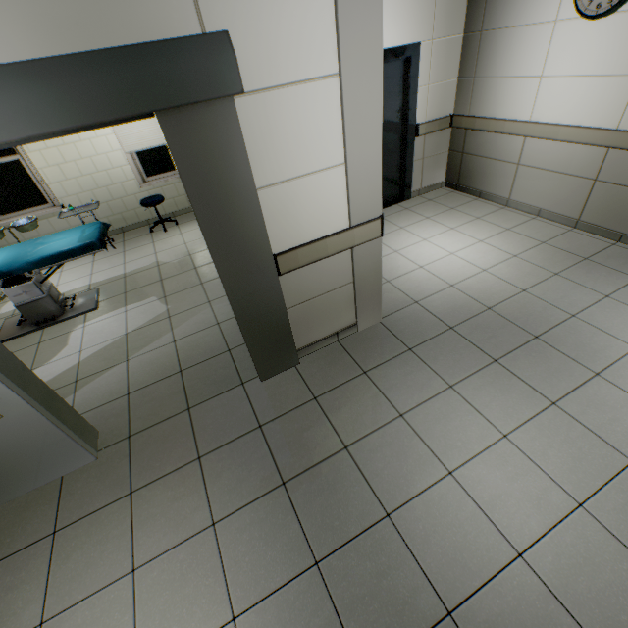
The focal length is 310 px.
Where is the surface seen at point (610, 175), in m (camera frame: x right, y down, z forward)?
(3.38, -1.58, 3.58)

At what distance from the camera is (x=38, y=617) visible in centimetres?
179

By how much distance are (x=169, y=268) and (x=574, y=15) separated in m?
5.76

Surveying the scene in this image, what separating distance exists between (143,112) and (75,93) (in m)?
0.26

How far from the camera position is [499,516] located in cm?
186

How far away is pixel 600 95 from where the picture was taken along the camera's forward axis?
340 centimetres

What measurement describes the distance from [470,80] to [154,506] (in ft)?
20.7

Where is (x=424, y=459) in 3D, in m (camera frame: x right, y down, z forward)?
(0.76, 1.00, 2.16)

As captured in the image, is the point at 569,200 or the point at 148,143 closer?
the point at 569,200

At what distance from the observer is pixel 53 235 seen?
13.2 feet

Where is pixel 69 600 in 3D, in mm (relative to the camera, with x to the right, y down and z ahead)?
(-1433, 1674, 1838)

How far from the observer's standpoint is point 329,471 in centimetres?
219

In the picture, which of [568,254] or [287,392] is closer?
[287,392]

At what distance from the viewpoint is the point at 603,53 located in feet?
10.7

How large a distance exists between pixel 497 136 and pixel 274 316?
4436mm

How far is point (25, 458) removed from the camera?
221 cm

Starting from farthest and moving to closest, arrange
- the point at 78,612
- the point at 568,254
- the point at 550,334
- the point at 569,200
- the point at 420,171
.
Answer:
the point at 420,171
the point at 569,200
the point at 568,254
the point at 550,334
the point at 78,612

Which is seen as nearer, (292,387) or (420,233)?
(292,387)

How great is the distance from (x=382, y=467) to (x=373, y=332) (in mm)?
1338

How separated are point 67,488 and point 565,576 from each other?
324 cm

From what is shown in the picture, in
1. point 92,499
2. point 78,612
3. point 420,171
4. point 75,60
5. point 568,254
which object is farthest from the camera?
point 420,171

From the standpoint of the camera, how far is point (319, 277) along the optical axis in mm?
2627

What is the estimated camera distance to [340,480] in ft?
7.01
